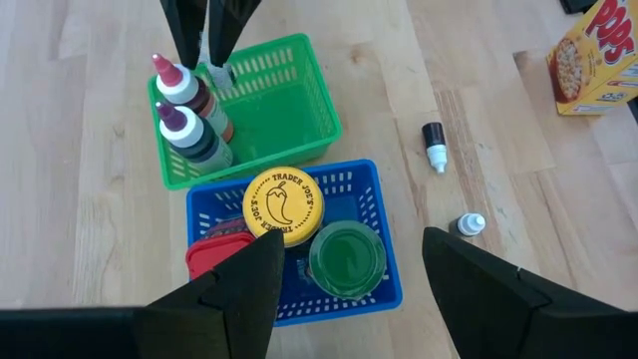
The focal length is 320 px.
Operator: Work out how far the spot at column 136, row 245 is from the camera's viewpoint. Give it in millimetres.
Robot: 303
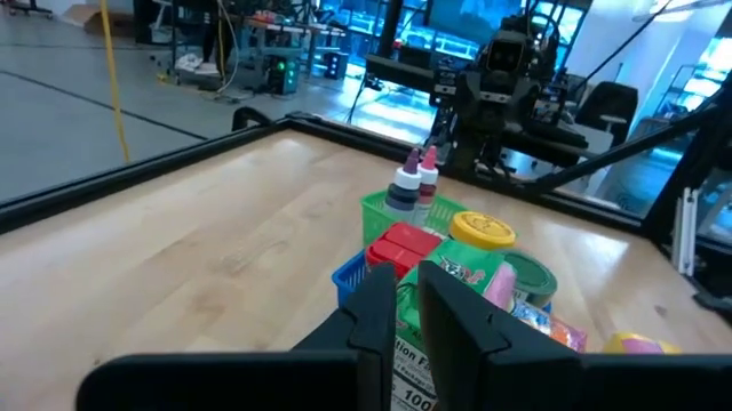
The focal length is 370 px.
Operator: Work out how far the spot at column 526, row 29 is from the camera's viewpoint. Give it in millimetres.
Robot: 543
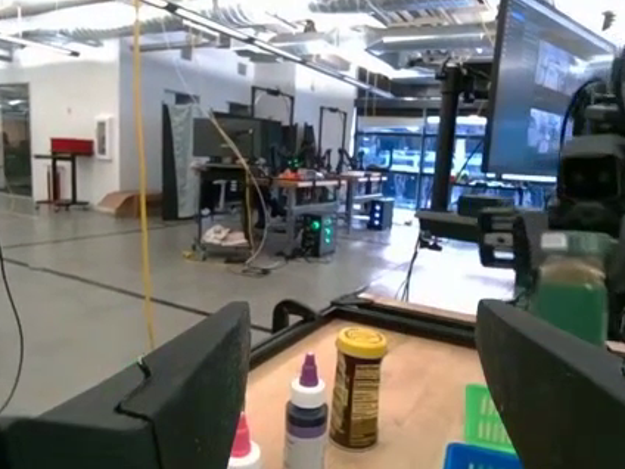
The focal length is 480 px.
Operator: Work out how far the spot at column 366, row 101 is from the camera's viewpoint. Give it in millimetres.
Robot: 5770
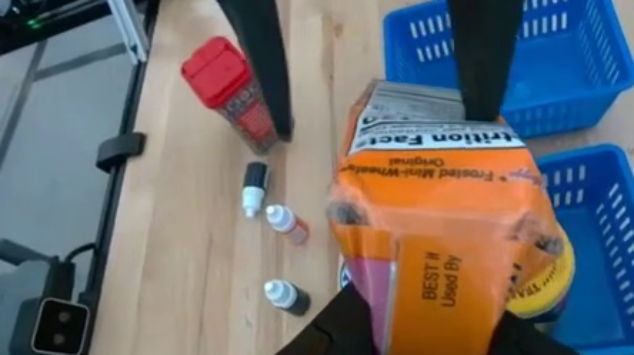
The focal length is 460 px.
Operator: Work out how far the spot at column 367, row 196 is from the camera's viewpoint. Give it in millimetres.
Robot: 67
